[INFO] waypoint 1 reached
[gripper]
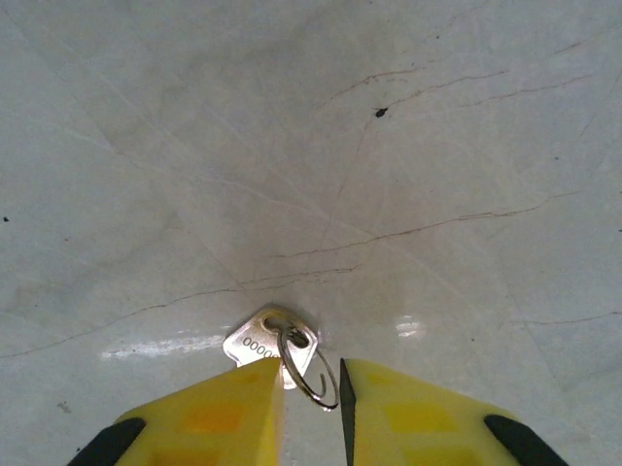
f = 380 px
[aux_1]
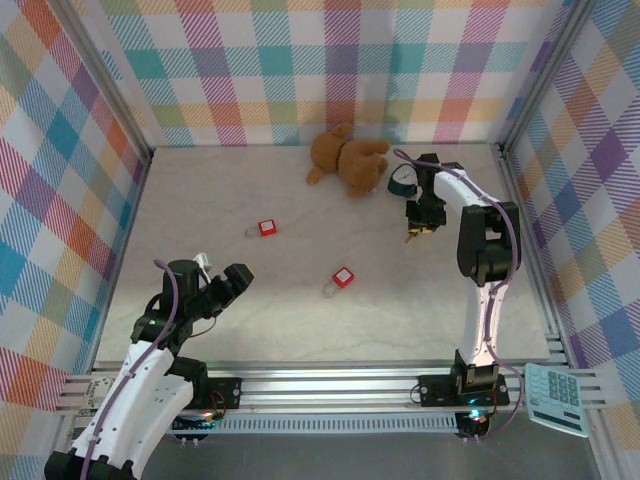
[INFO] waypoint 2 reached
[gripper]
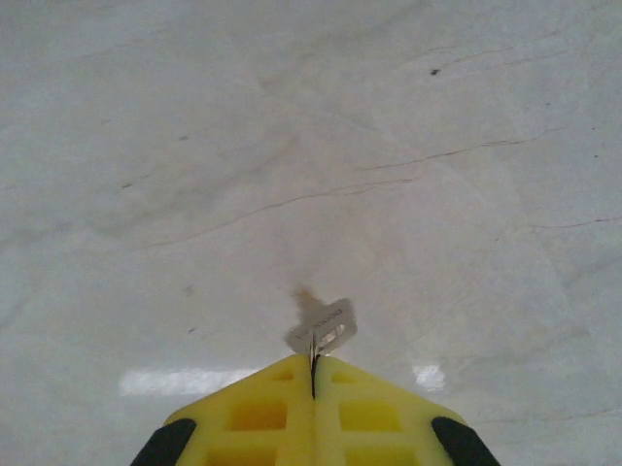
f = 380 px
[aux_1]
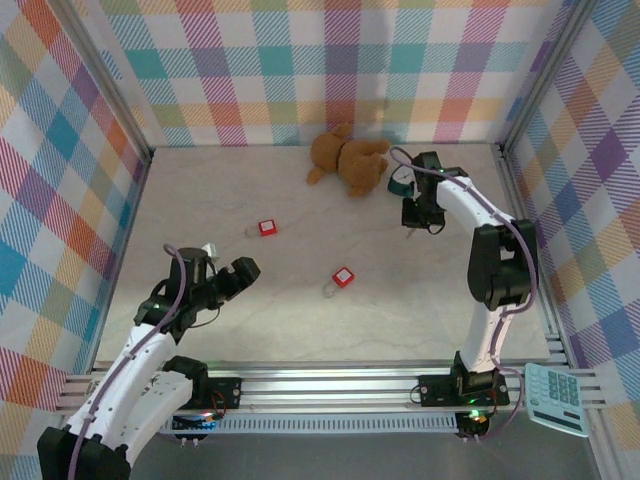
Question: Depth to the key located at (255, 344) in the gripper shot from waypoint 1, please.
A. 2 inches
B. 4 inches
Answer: B. 4 inches

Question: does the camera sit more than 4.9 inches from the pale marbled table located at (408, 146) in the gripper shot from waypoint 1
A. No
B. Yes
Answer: A. No

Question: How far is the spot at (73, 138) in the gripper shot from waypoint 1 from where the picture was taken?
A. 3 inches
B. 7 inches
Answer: A. 3 inches

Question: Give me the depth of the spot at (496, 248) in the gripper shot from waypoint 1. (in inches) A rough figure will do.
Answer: 4 inches.

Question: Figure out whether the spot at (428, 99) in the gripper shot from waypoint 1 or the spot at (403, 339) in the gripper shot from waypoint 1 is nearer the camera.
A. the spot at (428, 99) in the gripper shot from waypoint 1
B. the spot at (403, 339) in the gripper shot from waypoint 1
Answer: A. the spot at (428, 99) in the gripper shot from waypoint 1

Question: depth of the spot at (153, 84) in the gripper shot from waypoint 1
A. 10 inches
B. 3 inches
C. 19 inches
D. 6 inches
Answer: B. 3 inches

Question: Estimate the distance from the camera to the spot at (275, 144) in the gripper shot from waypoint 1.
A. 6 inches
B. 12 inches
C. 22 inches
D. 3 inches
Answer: D. 3 inches

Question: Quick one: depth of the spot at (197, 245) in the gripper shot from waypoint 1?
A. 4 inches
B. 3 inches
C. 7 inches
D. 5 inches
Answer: A. 4 inches

